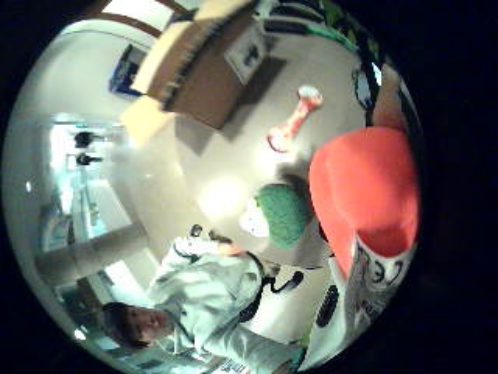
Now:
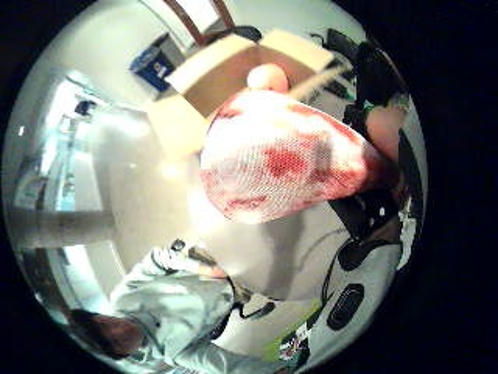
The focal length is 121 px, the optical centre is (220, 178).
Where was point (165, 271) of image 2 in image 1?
[190, 259]
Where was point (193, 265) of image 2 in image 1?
[212, 246]
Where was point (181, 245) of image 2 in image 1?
[199, 230]
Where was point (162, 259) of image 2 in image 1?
[183, 247]
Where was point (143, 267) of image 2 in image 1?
[170, 260]
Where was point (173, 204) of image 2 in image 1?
[192, 198]
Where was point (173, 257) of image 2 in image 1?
[193, 243]
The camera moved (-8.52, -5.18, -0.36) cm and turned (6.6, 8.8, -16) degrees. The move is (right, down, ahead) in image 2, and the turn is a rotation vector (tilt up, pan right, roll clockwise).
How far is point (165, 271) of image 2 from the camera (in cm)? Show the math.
In image 1: (190, 259)
Lens distortion: too large to triangulate
Depth ≈ 48.9 cm
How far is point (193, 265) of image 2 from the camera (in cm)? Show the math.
In image 1: (212, 246)
Lens distortion: too large to triangulate
Depth ≈ 48.7 cm
